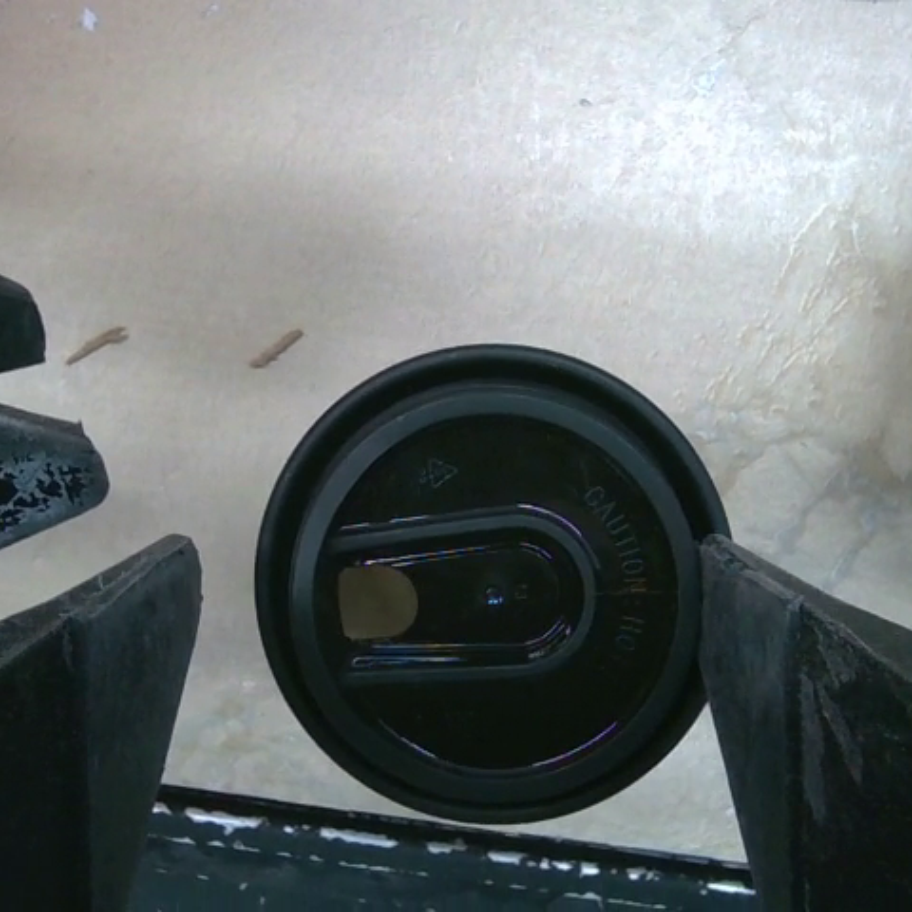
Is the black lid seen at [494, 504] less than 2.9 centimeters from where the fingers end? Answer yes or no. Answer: yes
